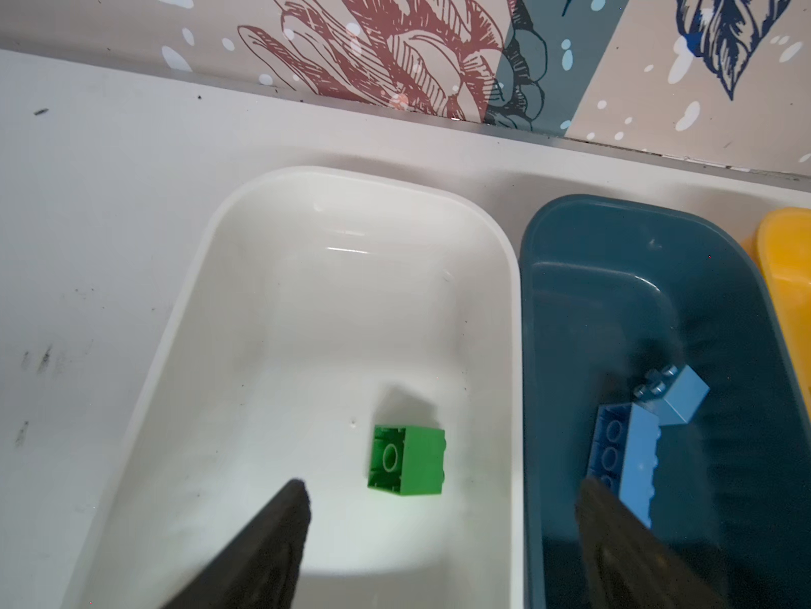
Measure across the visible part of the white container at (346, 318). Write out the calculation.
Real span ≈ 16.4 cm
Opposite edges: (143, 388), (520, 388)
Apparent span = 520 - 143 = 377 px
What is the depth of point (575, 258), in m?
0.264
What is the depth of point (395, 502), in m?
0.197
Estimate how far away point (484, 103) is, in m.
0.332
